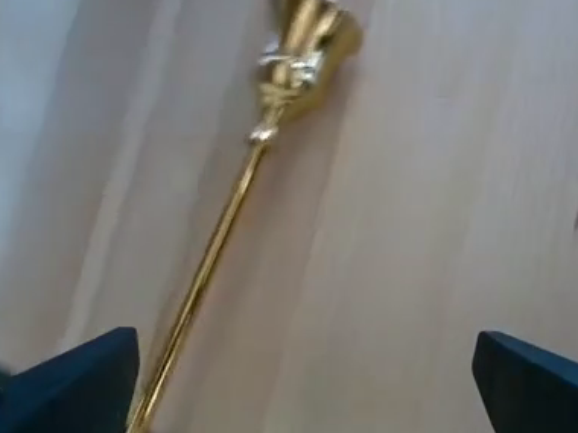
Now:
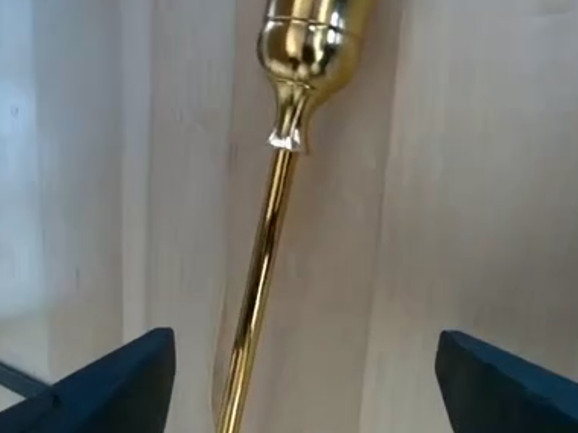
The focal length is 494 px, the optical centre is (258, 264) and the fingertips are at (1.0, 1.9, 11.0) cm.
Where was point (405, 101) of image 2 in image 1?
[343, 140]
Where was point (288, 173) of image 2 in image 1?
[259, 164]
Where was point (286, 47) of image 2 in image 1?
[274, 75]
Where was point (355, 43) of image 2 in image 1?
[322, 86]
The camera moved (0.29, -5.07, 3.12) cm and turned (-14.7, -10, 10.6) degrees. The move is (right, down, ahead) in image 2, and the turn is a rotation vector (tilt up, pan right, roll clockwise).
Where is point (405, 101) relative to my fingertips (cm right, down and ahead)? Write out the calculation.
Match in image 1: (343, 140)
Lens distortion: small
Without the rotation = (343, 140) rotated by (14.7, 10, -10.6) degrees = (409, -42)
Shift in y = -42 − 101 = -143 px
Pixels from centre = -42 − 264 = -306 px
Depth = (focal length × move down − pixels from centre × move ahead) ÷ shift = (494 × (-5.07) − (-306) × 3.12) ÷ (-143) = (-2504.58 − (-954.72)) ÷ (-143) = -1549.86 ÷ (-143) = 10.8 cm
Right of the camera = (x − centre x) × depth ÷ focal length = (405 − 258) × 10.8 ÷ 494 = 3.2 cm
Down from the camera = (y − centre y) × depth ÷ focal length = (101 − 264) × 10.8 ÷ 494 = -3.6 cm
Offset = (right, down, depth) − fingertips = (3.2, -3.6, 10.8) − (1.0, 1.9, 11.0) = (2.2, -5.5, -0.2) cm
Is that point where the fingertips would close? no
